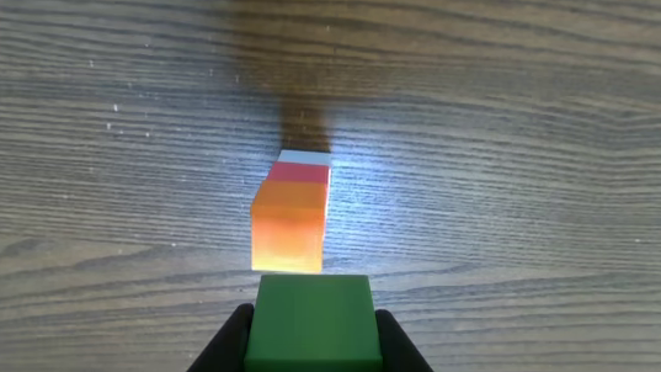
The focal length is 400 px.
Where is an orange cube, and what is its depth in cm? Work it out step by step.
Pixel: (291, 230)
Edges: (252, 223), (324, 228)
Size in the image = sqrt((324 - 252)**2 + (228 - 223)**2) = 72 px
Physical size ~ 2.5 cm
Distance from the camera = focal length * physical size / size in the image = 400 * 2.5 / 72 = 13.9 cm
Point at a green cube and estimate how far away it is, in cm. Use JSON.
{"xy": [314, 338], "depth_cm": 8.0}
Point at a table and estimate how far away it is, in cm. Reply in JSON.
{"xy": [560, 127], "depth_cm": 19.9}
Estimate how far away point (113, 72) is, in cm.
19.7
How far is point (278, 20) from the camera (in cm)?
18.5
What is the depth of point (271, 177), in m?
0.164
